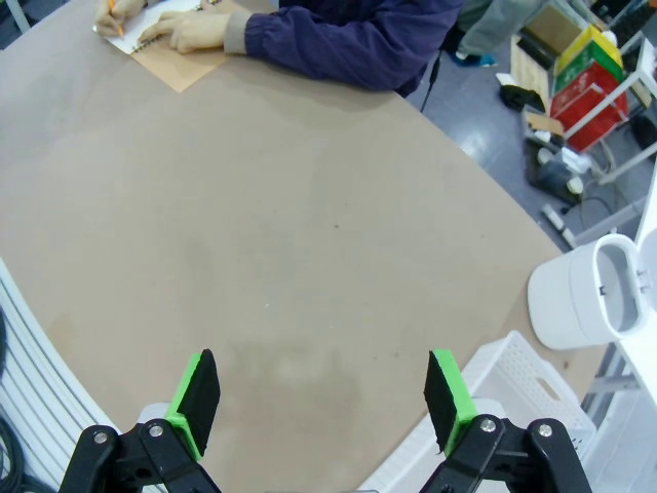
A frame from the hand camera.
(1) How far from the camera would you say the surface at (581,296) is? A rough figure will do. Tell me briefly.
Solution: 370 millimeters.
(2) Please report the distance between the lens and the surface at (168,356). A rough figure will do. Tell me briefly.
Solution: 383 millimeters, roughly.
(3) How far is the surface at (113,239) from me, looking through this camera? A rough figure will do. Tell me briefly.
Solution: 407 millimeters.
